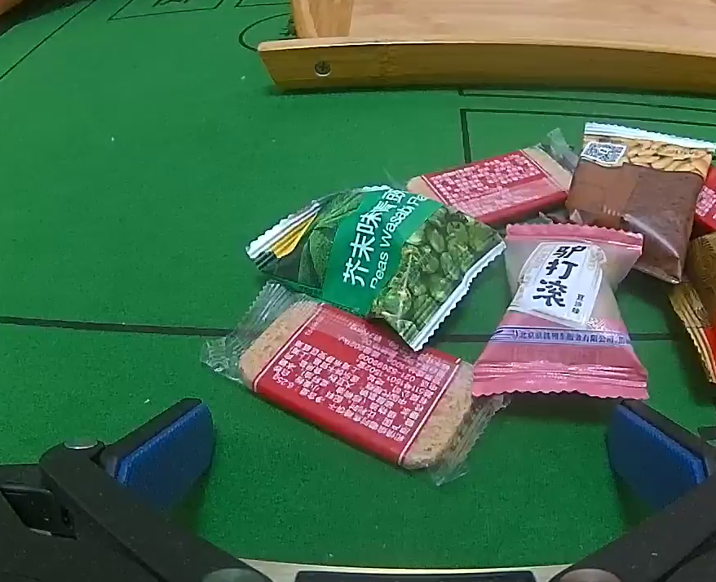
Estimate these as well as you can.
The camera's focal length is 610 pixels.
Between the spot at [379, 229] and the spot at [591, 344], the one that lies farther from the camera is the spot at [379, 229].
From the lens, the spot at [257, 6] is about 16.3 in away.
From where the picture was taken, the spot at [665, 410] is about 6.1 in away.
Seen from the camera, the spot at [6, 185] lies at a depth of 10.3 in.
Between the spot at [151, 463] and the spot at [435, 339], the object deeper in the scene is the spot at [435, 339].
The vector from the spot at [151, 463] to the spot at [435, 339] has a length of 3.7 in.
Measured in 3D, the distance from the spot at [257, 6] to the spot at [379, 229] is 12.3 in.
